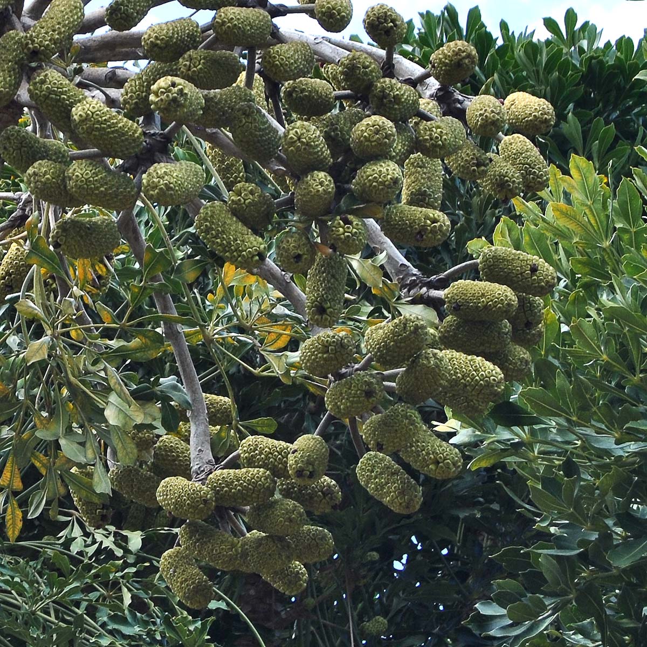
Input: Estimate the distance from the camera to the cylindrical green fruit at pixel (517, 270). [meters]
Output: Roughly 1.5 m
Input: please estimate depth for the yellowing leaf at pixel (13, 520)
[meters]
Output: Roughly 1.9 m
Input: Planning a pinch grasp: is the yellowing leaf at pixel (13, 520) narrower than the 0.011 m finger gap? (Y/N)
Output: N
